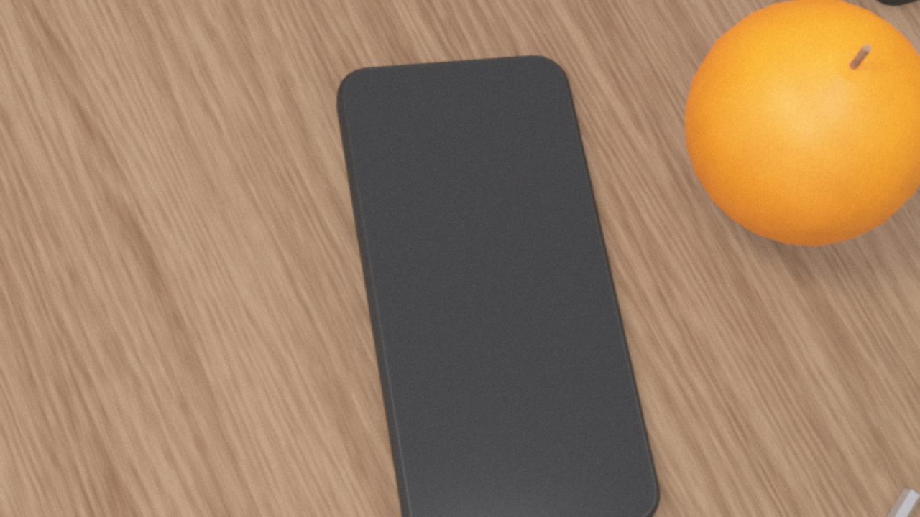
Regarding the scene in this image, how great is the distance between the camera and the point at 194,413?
17.47 inches

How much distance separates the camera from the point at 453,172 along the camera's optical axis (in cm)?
47.8

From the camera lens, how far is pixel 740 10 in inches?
20.79

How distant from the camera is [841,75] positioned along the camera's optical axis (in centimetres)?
43.9

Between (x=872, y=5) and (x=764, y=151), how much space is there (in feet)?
0.41

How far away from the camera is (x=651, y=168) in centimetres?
49.9

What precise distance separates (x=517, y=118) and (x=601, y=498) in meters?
0.12

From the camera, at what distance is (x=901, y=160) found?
0.44 meters

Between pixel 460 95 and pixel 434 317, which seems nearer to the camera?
pixel 434 317

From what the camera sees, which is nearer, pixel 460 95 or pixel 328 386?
pixel 328 386

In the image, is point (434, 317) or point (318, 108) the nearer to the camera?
point (434, 317)

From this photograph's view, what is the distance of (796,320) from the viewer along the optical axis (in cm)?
48.5

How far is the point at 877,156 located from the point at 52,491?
252 millimetres

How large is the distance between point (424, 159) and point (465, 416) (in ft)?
0.27

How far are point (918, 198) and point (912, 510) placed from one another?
10.8 centimetres

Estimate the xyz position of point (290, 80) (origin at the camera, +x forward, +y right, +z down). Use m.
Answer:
(0.491, -0.054, -0.057)

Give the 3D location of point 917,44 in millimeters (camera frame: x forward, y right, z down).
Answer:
(534, 159, -74)

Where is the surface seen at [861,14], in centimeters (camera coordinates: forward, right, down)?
(45.6, 11.9, -7.2)

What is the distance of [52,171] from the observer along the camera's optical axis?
0.47 m

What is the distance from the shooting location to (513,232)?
0.47 m

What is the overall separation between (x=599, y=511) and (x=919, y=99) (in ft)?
0.50
